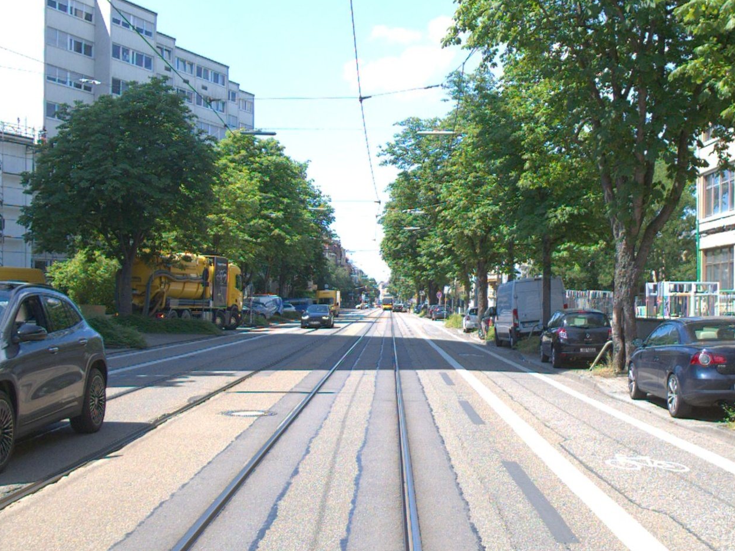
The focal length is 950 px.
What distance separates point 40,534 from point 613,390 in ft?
45.0

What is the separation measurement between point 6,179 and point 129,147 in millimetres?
27566

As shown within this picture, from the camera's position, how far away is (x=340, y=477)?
8261 millimetres

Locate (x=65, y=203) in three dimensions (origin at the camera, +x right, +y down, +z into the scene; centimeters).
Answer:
(-1310, -297, 4209)

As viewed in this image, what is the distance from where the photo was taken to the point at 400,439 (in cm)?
1076

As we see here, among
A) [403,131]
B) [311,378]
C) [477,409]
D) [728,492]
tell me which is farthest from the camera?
[403,131]

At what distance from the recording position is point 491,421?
40.4ft

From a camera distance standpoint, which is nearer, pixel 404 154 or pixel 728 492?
pixel 728 492

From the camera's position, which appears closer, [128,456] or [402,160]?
[128,456]

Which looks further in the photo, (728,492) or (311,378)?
(311,378)

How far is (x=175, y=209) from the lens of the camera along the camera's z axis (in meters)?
45.4

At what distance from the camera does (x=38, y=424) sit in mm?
9281

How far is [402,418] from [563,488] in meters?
5.31

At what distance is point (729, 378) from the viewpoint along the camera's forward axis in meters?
13.1

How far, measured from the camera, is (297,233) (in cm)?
7527

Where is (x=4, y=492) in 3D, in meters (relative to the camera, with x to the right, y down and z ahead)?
(-2.90, 1.65, 7.72)

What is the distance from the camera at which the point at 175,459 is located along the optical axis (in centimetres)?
921

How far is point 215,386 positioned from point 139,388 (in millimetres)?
1316

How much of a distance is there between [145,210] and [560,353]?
23.4 meters

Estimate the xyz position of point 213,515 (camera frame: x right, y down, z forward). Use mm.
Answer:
(-1102, 1642, 6856)

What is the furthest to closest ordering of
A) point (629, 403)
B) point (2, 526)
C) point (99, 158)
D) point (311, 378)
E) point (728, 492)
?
point (99, 158) → point (311, 378) → point (629, 403) → point (728, 492) → point (2, 526)

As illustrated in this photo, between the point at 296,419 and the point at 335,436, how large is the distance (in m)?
1.80

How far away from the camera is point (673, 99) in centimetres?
2187
